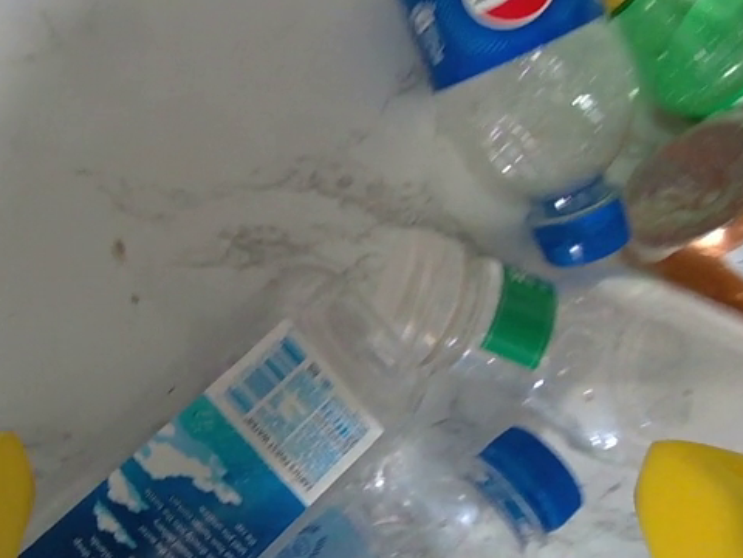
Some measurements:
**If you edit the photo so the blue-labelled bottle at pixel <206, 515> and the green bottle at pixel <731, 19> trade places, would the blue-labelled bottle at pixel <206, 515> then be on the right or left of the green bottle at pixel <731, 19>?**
right

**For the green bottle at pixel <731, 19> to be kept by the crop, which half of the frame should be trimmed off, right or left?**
left

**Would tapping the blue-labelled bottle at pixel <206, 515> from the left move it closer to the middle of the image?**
yes

